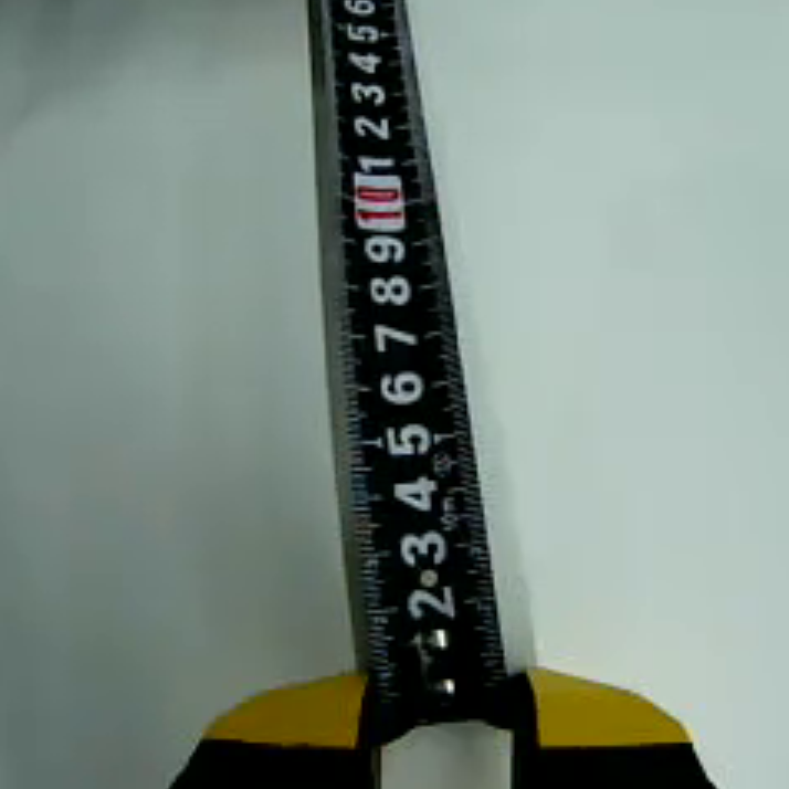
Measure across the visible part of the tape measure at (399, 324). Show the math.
Real size ≈ 2.2 cm
Endpoints: (329, 334), (451, 318)
Apparent size = √((451 - 329)² + (334 - 318)²) = 123 px
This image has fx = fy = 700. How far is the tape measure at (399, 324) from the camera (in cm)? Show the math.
Depth = focal length · real size / apparent size = 700 · 2.2 / 123 = 12.5 cm
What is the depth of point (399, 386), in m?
0.122
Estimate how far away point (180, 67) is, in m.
0.170
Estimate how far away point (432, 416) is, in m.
0.121
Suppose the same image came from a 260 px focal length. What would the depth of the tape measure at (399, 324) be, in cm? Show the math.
Depth = focal length · real size / apparent size = 260 · 2.2 / 123 = 4.7 cm
